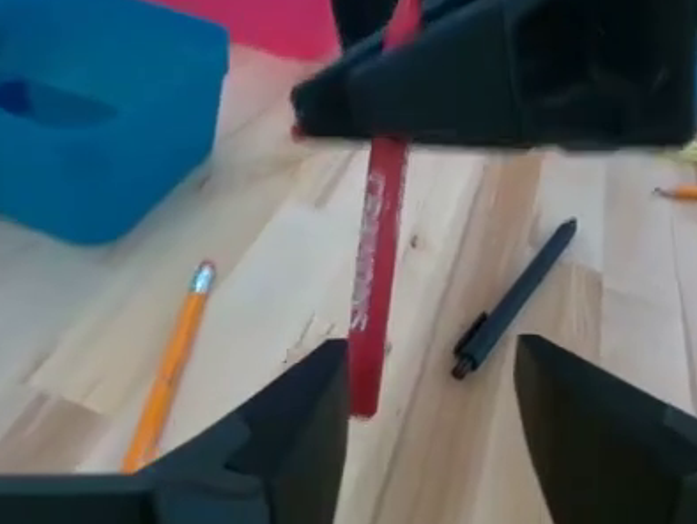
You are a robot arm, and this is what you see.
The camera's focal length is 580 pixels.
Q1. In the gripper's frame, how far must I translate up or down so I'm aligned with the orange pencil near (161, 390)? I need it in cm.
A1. down by 6.1 cm

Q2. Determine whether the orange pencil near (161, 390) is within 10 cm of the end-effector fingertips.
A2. no

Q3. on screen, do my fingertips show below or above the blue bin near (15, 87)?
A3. below

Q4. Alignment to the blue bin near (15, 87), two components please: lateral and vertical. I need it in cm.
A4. left by 20.9 cm / up by 3.9 cm

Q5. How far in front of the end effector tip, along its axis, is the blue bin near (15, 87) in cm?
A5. approximately 22.8 cm

